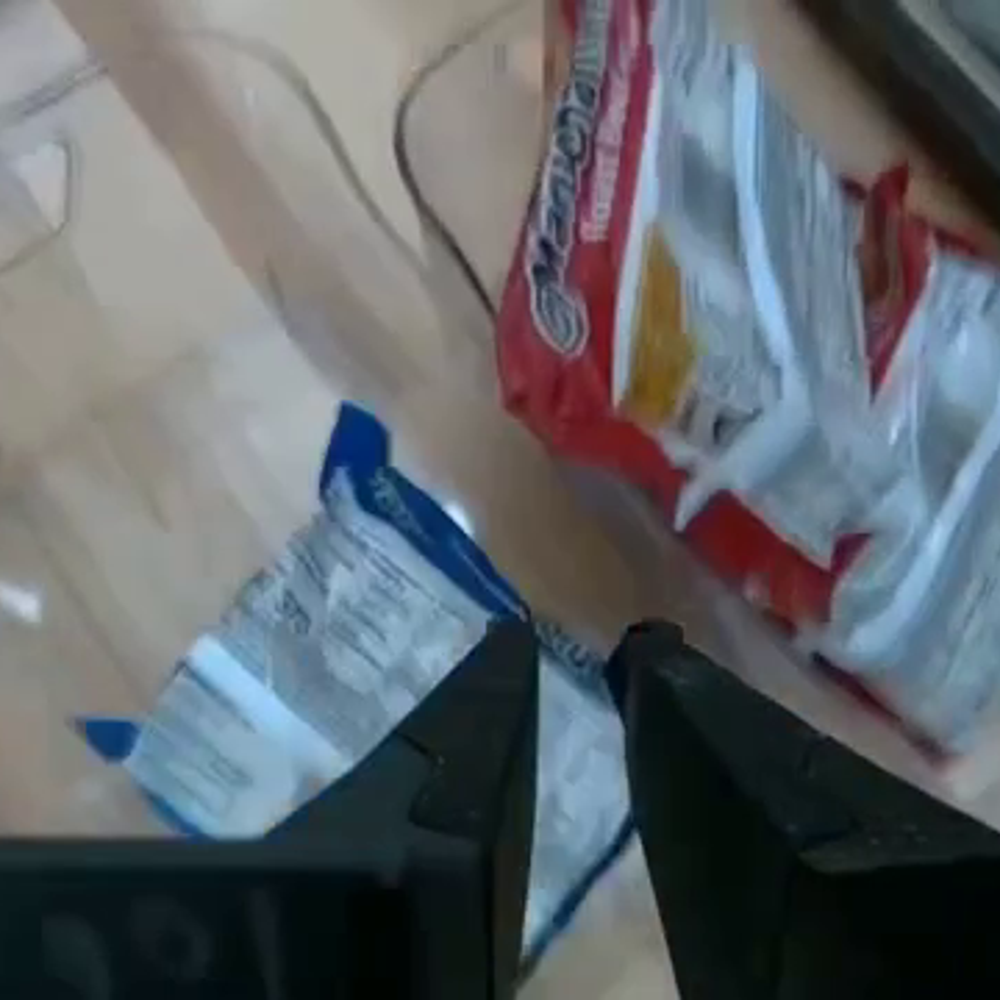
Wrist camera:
How far should you strafe to line up with the red packet @ 818,443?
Right 5.0 centimeters
would 10 centimeters of forward travel leave the gripper short of the red packet @ 818,443
Reply YES or NO.
NO
If the hand keeps moving straight where it points, how far until the fingertips are level with the blue-and-white noodle packet @ 326,662?
10.4 centimeters
In tool terms, how much left/right and up/down until the tool tip points at the blue-and-white noodle packet @ 326,662?
Left 5.6 centimeters / down 6.2 centimeters
Find the gripper-frame vertical offset from the pointing axis to the red packet @ 818,443.
Up 0.7 centimeters
